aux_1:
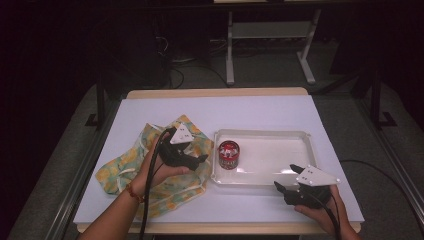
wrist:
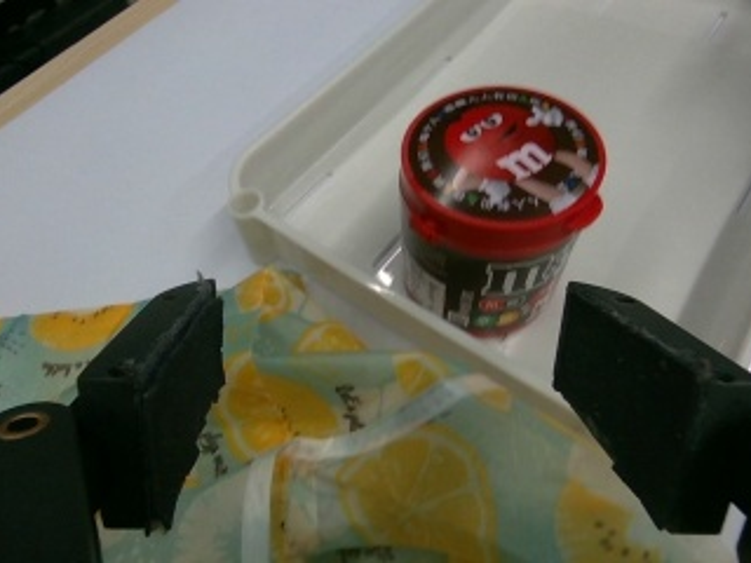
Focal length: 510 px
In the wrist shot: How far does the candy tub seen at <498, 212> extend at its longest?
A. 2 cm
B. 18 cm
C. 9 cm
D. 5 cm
C
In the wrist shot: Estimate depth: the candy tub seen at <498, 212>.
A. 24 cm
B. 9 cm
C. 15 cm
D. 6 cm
C
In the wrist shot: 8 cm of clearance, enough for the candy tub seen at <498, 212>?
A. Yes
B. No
A
